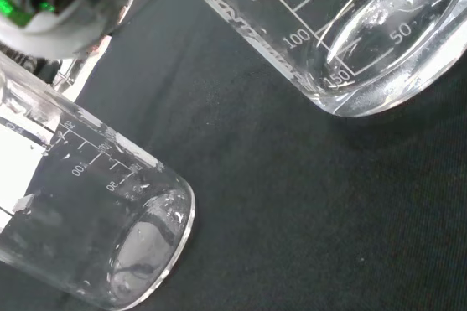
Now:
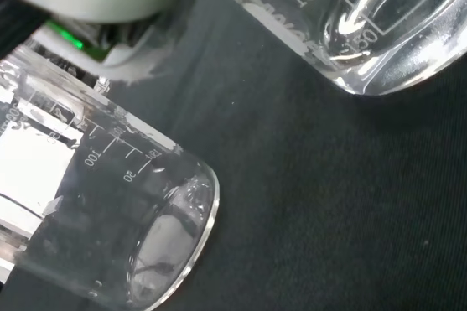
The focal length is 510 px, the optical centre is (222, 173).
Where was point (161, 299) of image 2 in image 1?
[141, 298]
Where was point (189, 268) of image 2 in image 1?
[167, 271]
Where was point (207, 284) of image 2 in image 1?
[184, 286]
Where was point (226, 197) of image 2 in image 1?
[202, 209]
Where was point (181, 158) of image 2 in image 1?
[161, 173]
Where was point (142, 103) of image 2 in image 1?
[118, 110]
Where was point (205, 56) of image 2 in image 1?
[181, 72]
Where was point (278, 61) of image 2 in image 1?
[250, 89]
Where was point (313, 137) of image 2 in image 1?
[279, 164]
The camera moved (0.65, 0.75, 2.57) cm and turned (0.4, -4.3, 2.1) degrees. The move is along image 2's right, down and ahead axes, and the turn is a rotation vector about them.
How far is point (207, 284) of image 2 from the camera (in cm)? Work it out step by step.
Same point in image 1: (184, 286)
Lens distortion: small
With the camera's turn undone = (184, 286) rotated by (-0.4, 4.3, -2.1) degrees = (227, 290)
Disparity in x = 227 - 207 = 20 px
Pixels from centre = 227 - 222 = 5 px
Depth = (focal length × move right - pixels from centre × move ahead) / disparity = (510 × 0.65 - 5 × 2.57) / 20 = (331.5 - 12.85) / 20 = 318.65 / 20 = 15.9 cm
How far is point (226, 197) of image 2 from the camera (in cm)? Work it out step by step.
Same point in image 1: (202, 209)
Lens distortion: small
With the camera's turn undone = (202, 209) rotated by (-0.4, 4.3, -2.1) degrees = (242, 213)
Disparity in x = 242 - 226 = 16 px
Pixels from centre = 242 - 222 = 20 px
Depth = (focal length × move right - pixels from centre × move ahead) / disparity = (510 × 0.65 - 20 × 2.57) / 16 = (331.5 - 51.4) / 16 = 280.1 / 16 = 17.5 cm
